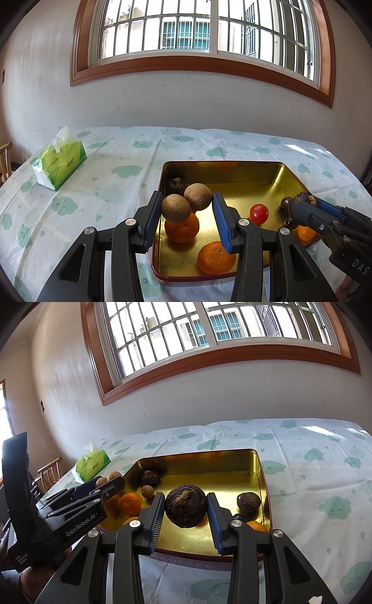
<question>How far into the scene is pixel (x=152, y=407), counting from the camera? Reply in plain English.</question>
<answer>The photo places pixel (x=152, y=407) at a depth of 703 mm.</answer>
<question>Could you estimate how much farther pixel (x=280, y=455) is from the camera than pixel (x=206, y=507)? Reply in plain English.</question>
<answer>Measured from the camera, pixel (x=280, y=455) sits behind pixel (x=206, y=507) by 146 mm.</answer>
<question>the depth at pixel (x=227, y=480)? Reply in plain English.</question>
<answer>The photo places pixel (x=227, y=480) at a depth of 241 mm.</answer>
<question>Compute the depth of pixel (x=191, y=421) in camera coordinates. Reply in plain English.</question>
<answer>Pixel (x=191, y=421) sits 668 mm from the camera.</answer>
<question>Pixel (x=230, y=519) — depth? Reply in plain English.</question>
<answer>Pixel (x=230, y=519) is at a depth of 82 mm.</answer>
